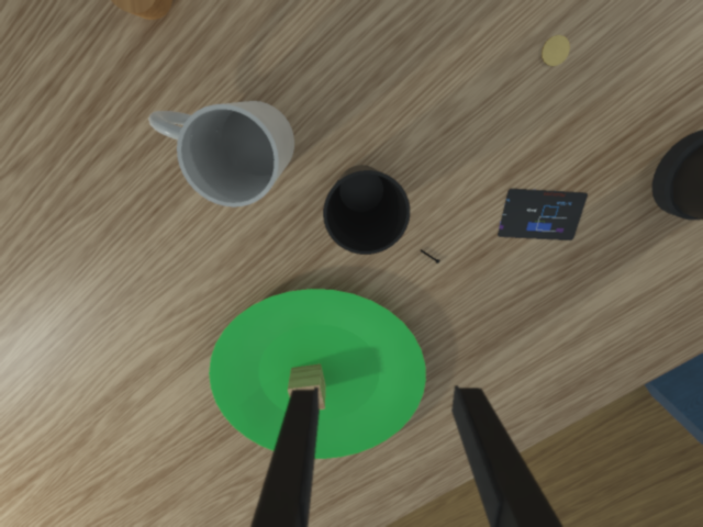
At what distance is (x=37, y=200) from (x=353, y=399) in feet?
1.38

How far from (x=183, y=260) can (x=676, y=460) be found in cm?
205.9

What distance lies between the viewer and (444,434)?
538 mm

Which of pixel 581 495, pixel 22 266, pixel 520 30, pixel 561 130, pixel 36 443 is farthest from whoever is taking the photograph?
pixel 581 495

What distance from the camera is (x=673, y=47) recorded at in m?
0.34

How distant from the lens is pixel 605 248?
42.5 cm

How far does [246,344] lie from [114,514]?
1.334ft

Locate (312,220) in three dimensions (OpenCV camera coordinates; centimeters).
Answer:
(-4.1, -4.6, 40.2)

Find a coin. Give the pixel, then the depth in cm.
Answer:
(555, 51), 34.1 cm

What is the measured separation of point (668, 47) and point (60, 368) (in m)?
0.74

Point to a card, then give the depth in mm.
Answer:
(542,214), 405 mm

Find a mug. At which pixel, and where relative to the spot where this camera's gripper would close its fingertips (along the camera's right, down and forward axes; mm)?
[230,148], offset (-128, -152, 251)

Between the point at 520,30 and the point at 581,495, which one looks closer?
the point at 520,30

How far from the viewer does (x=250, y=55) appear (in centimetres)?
33.7

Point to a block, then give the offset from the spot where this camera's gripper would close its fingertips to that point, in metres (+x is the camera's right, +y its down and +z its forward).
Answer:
[308, 380], offset (-0.062, 0.098, 0.336)

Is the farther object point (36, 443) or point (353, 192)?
point (36, 443)

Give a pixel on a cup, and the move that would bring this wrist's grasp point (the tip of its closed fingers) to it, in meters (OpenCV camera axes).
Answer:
(366, 211), offset (0.005, -0.095, 0.280)

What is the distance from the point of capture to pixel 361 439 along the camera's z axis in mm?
516

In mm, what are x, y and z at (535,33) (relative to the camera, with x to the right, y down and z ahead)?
(163, -204, 336)

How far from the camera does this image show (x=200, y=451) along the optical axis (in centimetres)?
53.8

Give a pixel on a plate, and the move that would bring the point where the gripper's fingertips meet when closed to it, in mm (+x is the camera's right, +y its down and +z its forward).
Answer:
[347,355], offset (-15, 73, 357)

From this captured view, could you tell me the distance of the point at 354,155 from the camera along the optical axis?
375mm

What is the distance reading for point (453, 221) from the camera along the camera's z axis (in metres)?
0.41
